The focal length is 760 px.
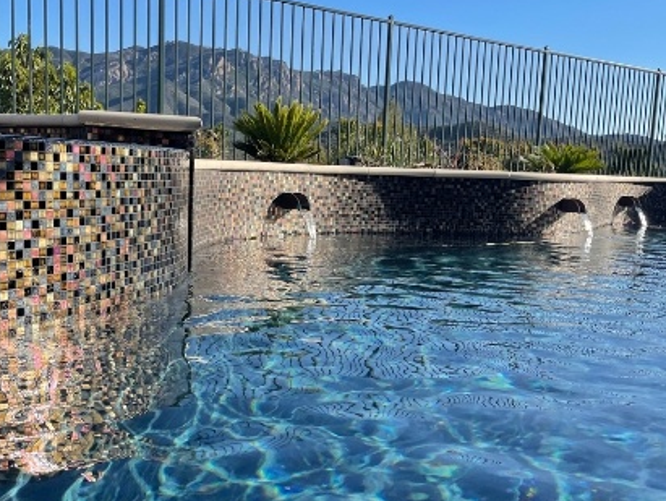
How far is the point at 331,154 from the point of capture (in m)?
13.2

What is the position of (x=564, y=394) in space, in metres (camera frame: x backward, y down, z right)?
(-3.73, 0.70, 1.12)

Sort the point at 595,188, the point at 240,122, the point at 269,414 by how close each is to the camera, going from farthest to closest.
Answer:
1. the point at 595,188
2. the point at 240,122
3. the point at 269,414

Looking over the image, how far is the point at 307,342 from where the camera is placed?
4.50 metres

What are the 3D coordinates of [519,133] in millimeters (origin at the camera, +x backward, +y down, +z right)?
(-16922, -2553, 4070)

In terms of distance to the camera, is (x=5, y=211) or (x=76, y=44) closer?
(x=5, y=211)

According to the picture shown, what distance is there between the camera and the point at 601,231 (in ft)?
52.7

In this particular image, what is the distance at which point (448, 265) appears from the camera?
8.64 metres

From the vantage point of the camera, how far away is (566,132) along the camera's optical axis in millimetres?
17880

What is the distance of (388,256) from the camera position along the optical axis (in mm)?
9191

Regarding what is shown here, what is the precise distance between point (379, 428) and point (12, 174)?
2637 millimetres

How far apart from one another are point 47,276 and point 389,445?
2.60 metres

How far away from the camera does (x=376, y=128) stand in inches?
552

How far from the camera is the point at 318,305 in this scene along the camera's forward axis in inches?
225

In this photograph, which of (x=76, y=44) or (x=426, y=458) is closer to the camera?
(x=426, y=458)

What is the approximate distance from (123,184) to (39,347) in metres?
1.62

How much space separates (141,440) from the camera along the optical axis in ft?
9.36

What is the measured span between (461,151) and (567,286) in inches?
392

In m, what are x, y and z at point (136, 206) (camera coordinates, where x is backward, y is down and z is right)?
(-5.48, -0.32, -1.43)

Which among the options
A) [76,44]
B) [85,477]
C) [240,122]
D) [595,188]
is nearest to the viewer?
[85,477]

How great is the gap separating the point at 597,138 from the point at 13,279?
691 inches

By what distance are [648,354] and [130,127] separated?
429cm

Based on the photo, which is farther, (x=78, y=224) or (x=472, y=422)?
(x=78, y=224)
